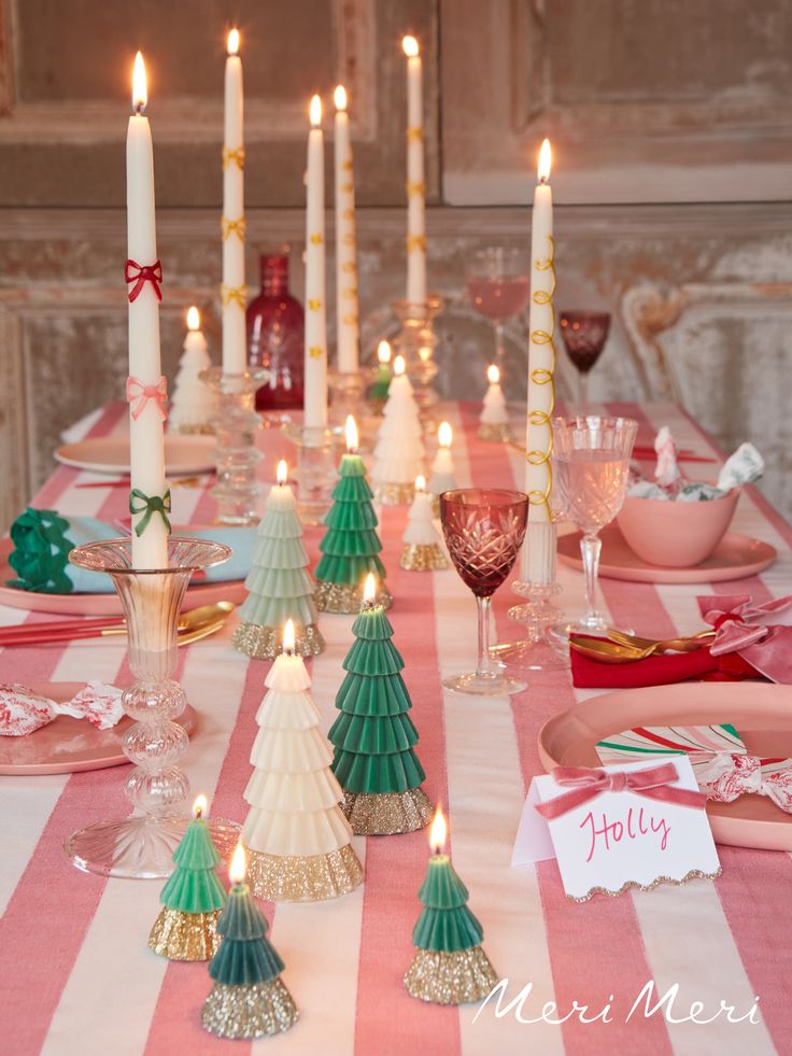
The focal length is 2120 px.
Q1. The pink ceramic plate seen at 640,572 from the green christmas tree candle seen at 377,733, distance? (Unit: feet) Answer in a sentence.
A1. The Euclidean distance from the pink ceramic plate seen at 640,572 to the green christmas tree candle seen at 377,733 measures 2.2 ft.

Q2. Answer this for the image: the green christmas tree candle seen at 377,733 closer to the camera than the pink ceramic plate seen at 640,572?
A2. Yes

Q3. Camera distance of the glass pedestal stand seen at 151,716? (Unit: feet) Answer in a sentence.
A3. The depth of the glass pedestal stand seen at 151,716 is 4.4 ft.

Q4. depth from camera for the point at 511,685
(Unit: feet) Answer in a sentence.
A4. The point at 511,685 lies at roughly 5.5 ft from the camera.

